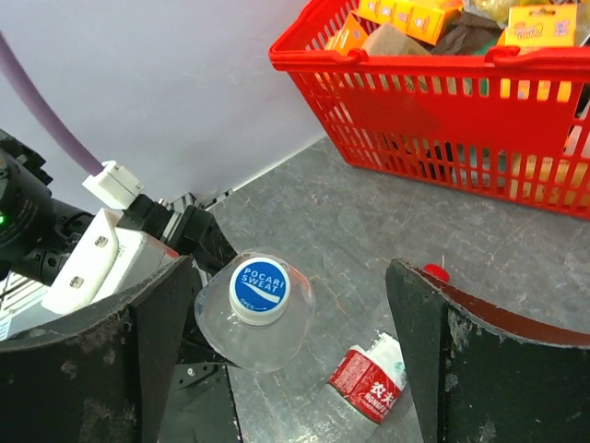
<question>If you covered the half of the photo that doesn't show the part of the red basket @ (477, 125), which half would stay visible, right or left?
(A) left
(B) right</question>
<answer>B</answer>
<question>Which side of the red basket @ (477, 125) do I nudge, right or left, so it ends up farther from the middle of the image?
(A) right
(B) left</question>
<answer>B</answer>
